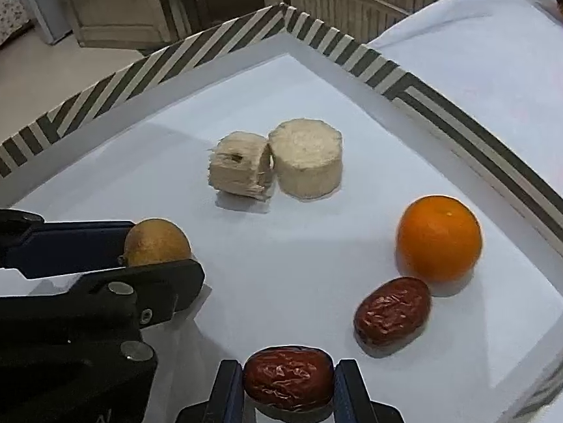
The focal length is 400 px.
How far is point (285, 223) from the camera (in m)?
0.163
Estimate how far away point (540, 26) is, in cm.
23.9
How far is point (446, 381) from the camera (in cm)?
12.7
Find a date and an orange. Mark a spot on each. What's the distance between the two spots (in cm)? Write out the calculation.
Date: pixel (394, 310), depth ≈ 12.5 cm
Orange: pixel (438, 234), depth ≈ 12.7 cm
Offset in the image plane ≈ 3.0 cm
Depth offset = 12.7 - 12.5 = 0.2 cm
Straight-line distance = √(offset in the image plane² + depth offset²) = √(3.0² + 0.2²) = 3.0 cm
